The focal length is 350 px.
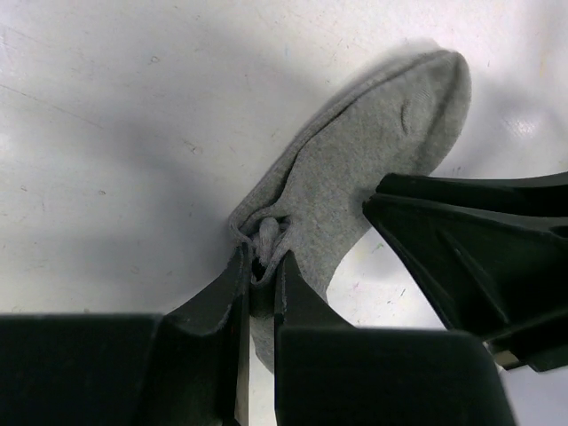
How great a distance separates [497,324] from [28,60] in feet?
0.653

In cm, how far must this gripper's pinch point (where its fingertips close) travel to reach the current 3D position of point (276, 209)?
2.5

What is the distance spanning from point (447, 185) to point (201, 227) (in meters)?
0.129

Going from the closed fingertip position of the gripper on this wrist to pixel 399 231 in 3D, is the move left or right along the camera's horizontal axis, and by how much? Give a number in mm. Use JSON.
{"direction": "right", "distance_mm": 63}

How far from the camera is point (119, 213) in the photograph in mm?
127

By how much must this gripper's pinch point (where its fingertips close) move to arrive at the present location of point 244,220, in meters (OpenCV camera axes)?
(-0.011, -0.015, 0.009)

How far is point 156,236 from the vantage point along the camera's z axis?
139 mm

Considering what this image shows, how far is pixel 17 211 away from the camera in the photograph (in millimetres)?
109

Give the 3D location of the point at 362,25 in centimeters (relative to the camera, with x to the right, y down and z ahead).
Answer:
(3.5, -8.2, 14.9)

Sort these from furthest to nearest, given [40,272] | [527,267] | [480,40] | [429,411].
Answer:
1. [480,40]
2. [527,267]
3. [40,272]
4. [429,411]

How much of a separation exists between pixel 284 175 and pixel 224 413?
0.342 ft

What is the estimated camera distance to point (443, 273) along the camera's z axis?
6.41 inches

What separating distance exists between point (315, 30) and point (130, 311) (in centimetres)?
13.9

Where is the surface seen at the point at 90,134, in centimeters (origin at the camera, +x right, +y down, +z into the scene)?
(-6.2, -2.6, 11.1)

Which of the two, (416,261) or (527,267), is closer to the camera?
(527,267)

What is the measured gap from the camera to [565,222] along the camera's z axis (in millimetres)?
136

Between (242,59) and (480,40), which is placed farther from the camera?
(480,40)

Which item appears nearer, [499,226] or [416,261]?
[499,226]

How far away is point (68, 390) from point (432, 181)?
0.187 metres

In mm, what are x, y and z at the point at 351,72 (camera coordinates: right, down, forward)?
(31, -65, 157)

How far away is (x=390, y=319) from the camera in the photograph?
28.2 cm

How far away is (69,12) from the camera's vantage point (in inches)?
3.78

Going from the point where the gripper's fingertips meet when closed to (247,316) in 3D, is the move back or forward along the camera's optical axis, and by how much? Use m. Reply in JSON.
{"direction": "back", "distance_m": 0.047}

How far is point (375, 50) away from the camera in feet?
0.522

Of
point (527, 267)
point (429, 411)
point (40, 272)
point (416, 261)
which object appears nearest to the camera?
point (429, 411)

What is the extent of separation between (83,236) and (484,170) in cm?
26.7

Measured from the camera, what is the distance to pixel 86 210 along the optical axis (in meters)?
0.120
